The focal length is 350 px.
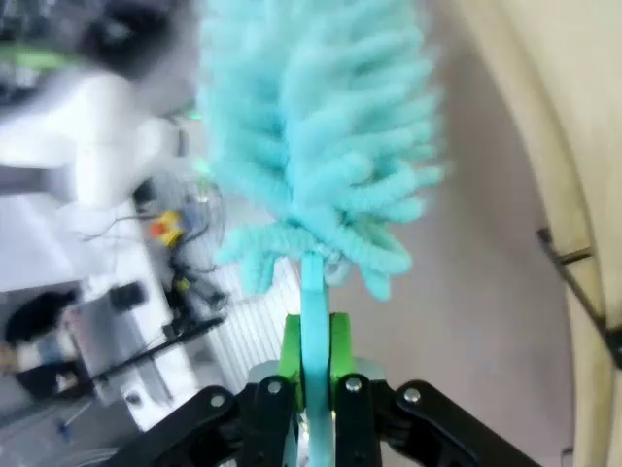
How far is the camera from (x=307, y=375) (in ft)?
0.376

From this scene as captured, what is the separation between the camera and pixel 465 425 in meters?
0.078

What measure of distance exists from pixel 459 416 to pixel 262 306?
0.822 m

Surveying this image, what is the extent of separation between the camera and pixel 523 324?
449 mm

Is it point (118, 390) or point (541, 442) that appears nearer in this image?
point (541, 442)

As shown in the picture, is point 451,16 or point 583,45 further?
point 451,16

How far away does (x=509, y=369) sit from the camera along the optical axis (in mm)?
465

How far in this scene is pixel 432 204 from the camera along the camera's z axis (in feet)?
1.621

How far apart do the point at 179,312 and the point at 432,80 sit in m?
0.884

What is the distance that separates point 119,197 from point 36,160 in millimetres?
223

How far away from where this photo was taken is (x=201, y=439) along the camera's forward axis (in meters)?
0.085

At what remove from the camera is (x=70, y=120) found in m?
0.504

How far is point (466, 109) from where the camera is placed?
1.448 feet

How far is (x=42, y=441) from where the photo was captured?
1.556 metres

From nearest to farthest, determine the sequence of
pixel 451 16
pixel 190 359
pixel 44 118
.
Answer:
pixel 451 16, pixel 44 118, pixel 190 359

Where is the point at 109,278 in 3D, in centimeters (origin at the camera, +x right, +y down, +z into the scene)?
(-69.6, 12.9, 107.2)

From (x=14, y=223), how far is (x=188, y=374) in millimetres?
739

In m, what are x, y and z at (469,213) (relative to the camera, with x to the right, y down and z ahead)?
(0.229, -0.040, 0.468)

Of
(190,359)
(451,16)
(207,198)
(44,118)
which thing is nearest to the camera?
(451,16)

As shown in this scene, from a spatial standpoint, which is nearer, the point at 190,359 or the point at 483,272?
the point at 483,272

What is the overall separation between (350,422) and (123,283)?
1122 millimetres

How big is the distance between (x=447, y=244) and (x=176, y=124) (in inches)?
22.85

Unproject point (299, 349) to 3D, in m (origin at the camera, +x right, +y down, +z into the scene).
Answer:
(-0.004, 0.038, 0.119)
